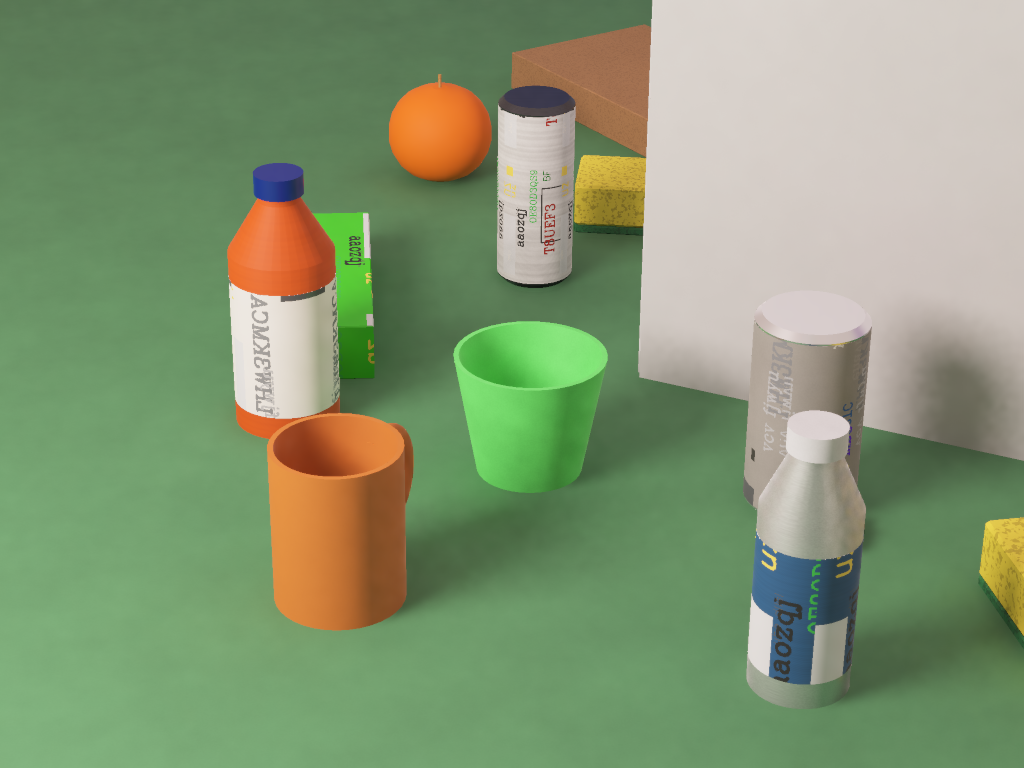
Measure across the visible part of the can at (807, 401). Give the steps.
Physical span ≈ 6.5 cm
Endpoints: (749, 398), (864, 405)
Span in the image = √((864 - 749)² + (405 - 398)²) = 115 px
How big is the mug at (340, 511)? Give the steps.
Physical span ≈ 11.6 cm
Endpoints: (340, 413), (340, 629)
Span in the image = 629 - 413 = 216 px
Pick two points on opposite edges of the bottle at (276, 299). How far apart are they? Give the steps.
Physical span ≈ 6.4 cm
Endpoints: (230, 302), (336, 297)
Span in the image = √((336 - 230)² + (302 - 297)²) = 106 px
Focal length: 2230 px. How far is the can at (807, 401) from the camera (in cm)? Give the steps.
Depth = focal length · physical span / span in the image = 2230 · 6.5 / 115 = 126.0 cm
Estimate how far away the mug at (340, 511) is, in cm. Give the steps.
Depth = focal length · physical span / span in the image = 2230 · 11.6 / 216 = 119.8 cm
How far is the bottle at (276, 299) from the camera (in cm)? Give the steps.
Depth = focal length · physical span / span in the image = 2230 · 6.4 / 106 = 134.6 cm
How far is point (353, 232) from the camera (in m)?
1.561
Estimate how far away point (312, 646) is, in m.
1.174
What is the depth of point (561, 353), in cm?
134.9
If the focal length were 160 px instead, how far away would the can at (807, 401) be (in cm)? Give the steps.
Depth = focal length · physical span / span in the image = 160 · 6.5 / 115 = 9.0 cm
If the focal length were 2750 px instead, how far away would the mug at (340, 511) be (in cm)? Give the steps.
Depth = focal length · physical span / span in the image = 2750 · 11.6 / 216 = 147.7 cm
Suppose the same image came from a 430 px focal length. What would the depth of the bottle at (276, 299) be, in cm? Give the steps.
Depth = focal length · physical span / span in the image = 430 · 6.4 / 106 = 26.0 cm
